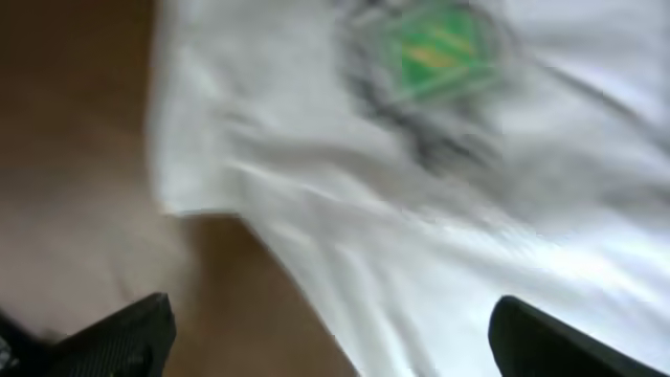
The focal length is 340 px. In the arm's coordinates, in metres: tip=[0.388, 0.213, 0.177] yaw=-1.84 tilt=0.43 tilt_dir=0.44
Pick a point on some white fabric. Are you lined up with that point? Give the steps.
White fabric: pixel (405, 245)
Where the gripper would land: (400, 206)
Gap right in the image ≈ 0.005 m
Gap up in the image ≈ -0.032 m
Image right, in the arm's axes = (cos(yaw), sin(yaw)) = (cos(-1.84), sin(-1.84)) = (-0.266, -0.964)
Image up, in the arm's axes = (-sin(yaw), cos(yaw)) = (0.964, -0.266)
Move = gap right × image right + gap up × image up = 0.005 × (-0.266, -0.964) + (-0.032) × (0.964, -0.266) = (-0.032, 0.004) m
New position = tip + move = (0.388, 0.213) + (-0.032, 0.004) = (0.356, 0.217) m
Length of the move = √((-0.032)² + 0.004²) = 0.032 m
Lined up (within 0.02 m)? 0.032 ≥ 0.02, so no
